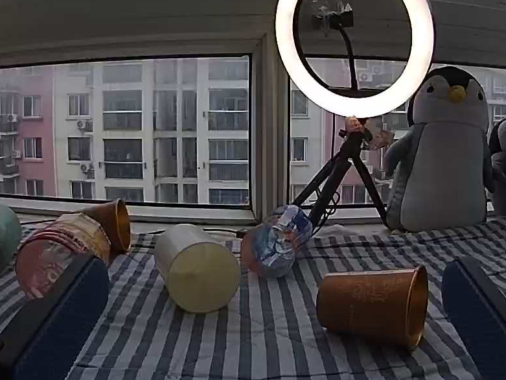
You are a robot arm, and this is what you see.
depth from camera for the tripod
60.5 centimetres
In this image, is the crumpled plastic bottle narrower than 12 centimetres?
yes
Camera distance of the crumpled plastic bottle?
44.6 centimetres
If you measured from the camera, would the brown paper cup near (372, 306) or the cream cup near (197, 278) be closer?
the brown paper cup
